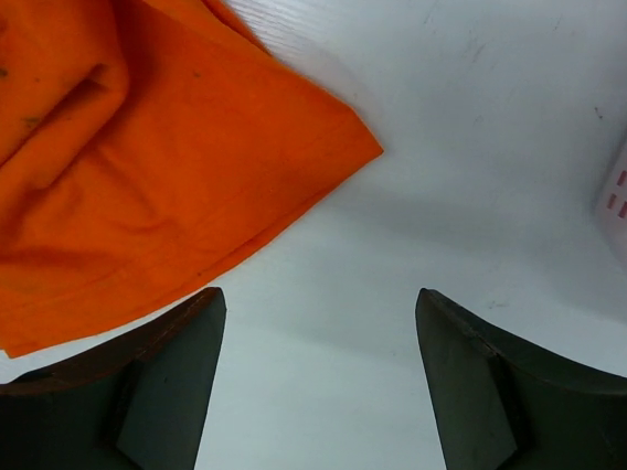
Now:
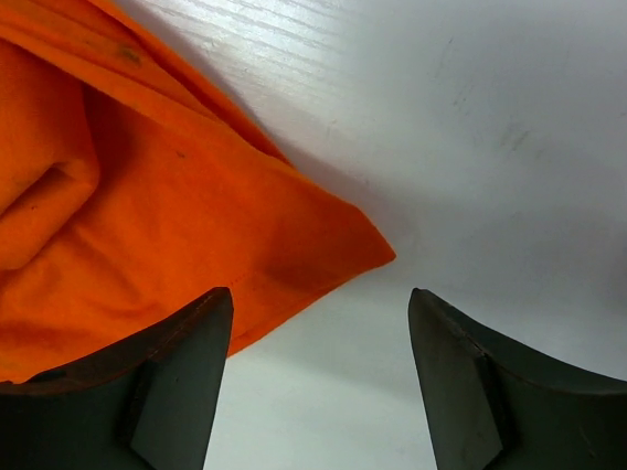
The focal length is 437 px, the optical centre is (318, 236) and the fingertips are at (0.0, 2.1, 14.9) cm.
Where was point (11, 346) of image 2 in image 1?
[33, 270]
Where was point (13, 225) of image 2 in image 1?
[48, 137]
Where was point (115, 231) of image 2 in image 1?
[135, 149]
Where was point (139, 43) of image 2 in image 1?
out of view
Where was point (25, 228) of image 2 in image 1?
[59, 140]
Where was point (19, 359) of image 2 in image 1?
[41, 281]
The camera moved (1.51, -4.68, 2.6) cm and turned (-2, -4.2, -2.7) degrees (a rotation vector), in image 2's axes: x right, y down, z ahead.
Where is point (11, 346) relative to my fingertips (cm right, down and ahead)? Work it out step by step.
In image 1: (33, 270)
Lens distortion: small
Without the rotation = (33, 270) rotated by (2, 4.2, 2.7) degrees = (76, 241)
Parallax in y = 241 − 346 = -105 px
Pixels from centre = 241 − 236 = 5 px
Depth = (focal length × move down − pixels from centre × move ahead) / parallax = (437 × (-4.68) − 5 × 2.6) / (-105) = (-2045.16 − 13) / (-105) = -2058.16 / (-105) = 19.6 cm
Right of the camera ≈ -14.0 cm
Down from the camera ≈ 5.0 cm
Offset = (right, down, depth) − fingertips = (-14.0, 5.0, 19.6) − (0.0, 2.1, 14.9) = (-14.0, 2.9, 4.7) cm
Is that point where the fingertips would close? no
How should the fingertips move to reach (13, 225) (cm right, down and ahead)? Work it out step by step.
In image 1: (48, 137)
Lens distortion: small
Without the rotation = (48, 137) rotated by (2, 4.2, 2.7) degrees = (93, 114)
Parallax in y = 114 − 225 = -111 px
Pixels from centre = 114 − 236 = -122 px
Depth = (focal length × move down − pixels from centre × move ahead) / parallax = (437 × (-4.68) − (-122) × 2.6) / (-111) = (-2045.16 − (-317.2)) / (-111) = -1727.96 / (-111) = 15.6 cm
Right of the camera = (x − centre x) × depth / focal length = (13 − 318) × 15.6 / 437 = -10.9 cm
Down from the camera = (y − centre y) × depth / focal length = (225 − 236) × 15.6 / 437 = -0.4 cm
Offset = (right, down, depth) − fingertips = (-10.9, -0.4, 15.6) − (0.0, 2.1, 14.9) = (-10.9, -2.5, 0.7) cm
Is that point where the fingertips would close? no
